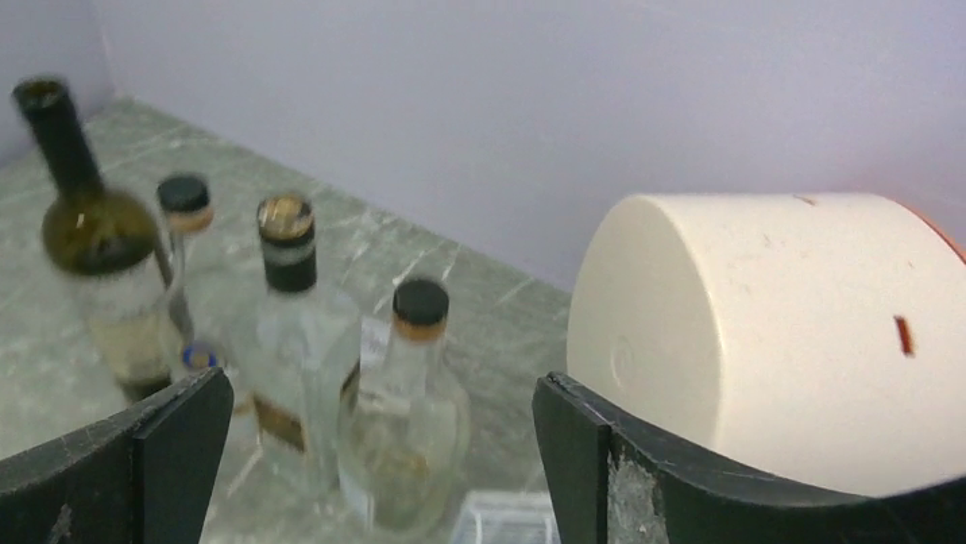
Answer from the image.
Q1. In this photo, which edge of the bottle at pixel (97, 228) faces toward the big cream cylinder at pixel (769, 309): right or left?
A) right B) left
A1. A

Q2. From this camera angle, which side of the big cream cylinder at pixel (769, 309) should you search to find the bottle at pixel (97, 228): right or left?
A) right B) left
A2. B

